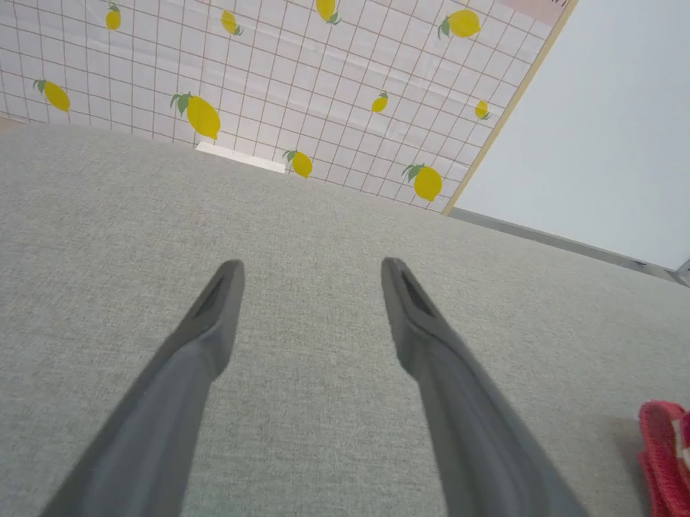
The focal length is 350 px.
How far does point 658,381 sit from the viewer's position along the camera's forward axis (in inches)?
11.94

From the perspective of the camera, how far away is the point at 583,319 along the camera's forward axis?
0.335 meters

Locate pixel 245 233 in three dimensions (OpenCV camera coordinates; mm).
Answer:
(-75, -19, 259)

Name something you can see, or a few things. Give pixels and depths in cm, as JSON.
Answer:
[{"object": "lemon-printed grid panel", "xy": [245, 80], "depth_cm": 70.3}]

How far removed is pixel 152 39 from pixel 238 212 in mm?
607

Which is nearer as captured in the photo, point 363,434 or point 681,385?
point 363,434

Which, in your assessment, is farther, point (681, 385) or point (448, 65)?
point (448, 65)

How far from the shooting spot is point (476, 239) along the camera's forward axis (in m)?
0.396

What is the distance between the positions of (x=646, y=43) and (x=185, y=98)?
1100 mm

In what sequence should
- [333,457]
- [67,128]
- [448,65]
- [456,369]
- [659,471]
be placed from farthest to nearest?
[448,65]
[67,128]
[659,471]
[333,457]
[456,369]

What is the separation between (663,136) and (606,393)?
1.154 m

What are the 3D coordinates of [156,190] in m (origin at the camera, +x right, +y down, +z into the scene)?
(-0.149, -0.054, 0.263)

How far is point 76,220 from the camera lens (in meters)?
0.213

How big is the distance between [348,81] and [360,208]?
48.4 cm

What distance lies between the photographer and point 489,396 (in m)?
0.070

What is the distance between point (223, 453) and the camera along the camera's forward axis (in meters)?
0.147

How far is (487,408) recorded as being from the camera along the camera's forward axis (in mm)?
67

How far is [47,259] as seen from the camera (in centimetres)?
18.3
